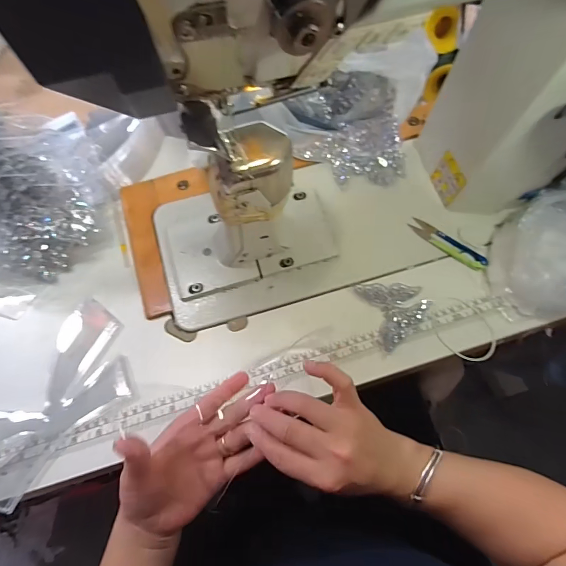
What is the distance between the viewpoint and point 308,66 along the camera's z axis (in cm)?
22.4

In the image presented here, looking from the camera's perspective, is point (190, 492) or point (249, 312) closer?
point (190, 492)

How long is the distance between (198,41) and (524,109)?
0.966 feet

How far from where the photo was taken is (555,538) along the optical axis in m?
0.299

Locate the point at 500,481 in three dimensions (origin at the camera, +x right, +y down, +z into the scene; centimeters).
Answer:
(19.0, 17.3, 32.7)

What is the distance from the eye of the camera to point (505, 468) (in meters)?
0.337

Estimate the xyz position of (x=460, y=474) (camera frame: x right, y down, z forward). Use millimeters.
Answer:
(156, 168, 329)

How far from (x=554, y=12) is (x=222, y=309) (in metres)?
0.394

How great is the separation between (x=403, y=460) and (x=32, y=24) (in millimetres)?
372

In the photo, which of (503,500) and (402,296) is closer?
(503,500)

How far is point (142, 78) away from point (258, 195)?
0.160 m

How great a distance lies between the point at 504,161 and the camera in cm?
38.9

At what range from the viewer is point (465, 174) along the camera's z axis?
17.09 inches

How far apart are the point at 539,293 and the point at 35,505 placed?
41.40 inches

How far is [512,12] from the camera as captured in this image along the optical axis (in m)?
0.306

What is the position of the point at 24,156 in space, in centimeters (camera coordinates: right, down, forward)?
(-30.7, -15.0, 44.5)

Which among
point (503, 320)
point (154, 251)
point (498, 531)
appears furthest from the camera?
point (154, 251)

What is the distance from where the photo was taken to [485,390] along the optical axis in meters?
1.016

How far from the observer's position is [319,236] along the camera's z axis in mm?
477

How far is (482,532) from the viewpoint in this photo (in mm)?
318

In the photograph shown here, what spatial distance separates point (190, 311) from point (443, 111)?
0.376 metres

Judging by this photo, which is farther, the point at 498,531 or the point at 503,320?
the point at 503,320

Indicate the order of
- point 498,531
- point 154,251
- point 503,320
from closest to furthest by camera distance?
point 498,531 → point 503,320 → point 154,251
